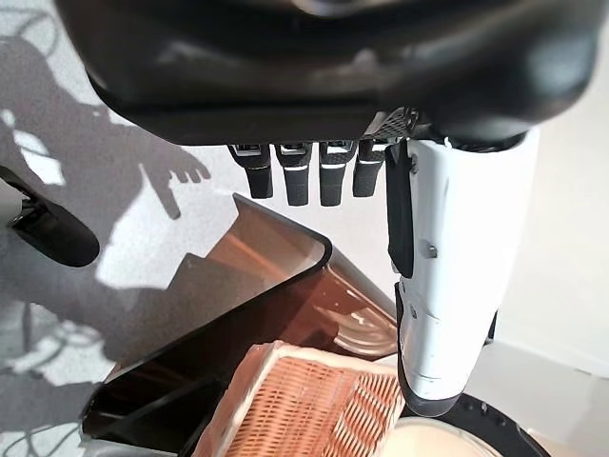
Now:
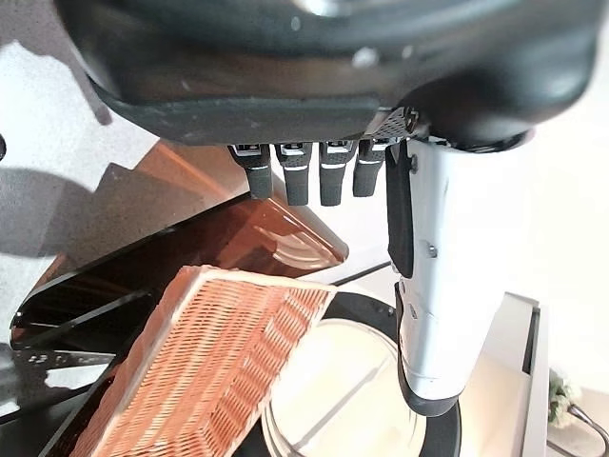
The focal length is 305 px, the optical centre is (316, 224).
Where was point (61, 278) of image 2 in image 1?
[133, 365]
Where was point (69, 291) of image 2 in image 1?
[140, 380]
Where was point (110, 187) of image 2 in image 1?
[185, 274]
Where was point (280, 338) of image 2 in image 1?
[353, 440]
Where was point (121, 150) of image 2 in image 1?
[196, 242]
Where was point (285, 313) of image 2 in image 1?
[357, 407]
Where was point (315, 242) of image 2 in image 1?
[381, 319]
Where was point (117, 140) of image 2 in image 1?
[194, 233]
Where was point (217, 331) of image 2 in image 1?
[283, 426]
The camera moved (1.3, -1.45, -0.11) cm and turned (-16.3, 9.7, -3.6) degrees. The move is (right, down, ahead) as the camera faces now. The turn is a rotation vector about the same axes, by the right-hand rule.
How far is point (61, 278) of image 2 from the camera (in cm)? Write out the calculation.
Match in image 1: (133, 365)
Lens distortion: small
With the camera's turn undone = (133, 365) rotated by (16.3, -9.7, 3.6) degrees = (68, 267)
Parallax in y = 267 - 278 = -11 px
Pixels from centre = 267 - 224 = 43 px
Depth = (focal length · move down - pixels from centre · move ahead) / parallax = (305 · (-1.45) - 43 · (-0.11)) / (-11) = (-442.25 - (-4.73)) / (-11) = -437.52 / (-11) = 39.8 cm
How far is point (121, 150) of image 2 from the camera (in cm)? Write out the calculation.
Match in image 1: (196, 242)
Lens distortion: small
With the camera's turn undone = (196, 242) rotated by (16.3, -9.7, 3.6) degrees = (128, 141)
Parallax in y = 141 - 150 = -9 px, too small to triangulate
Estimated depth ≈ 45.0 cm
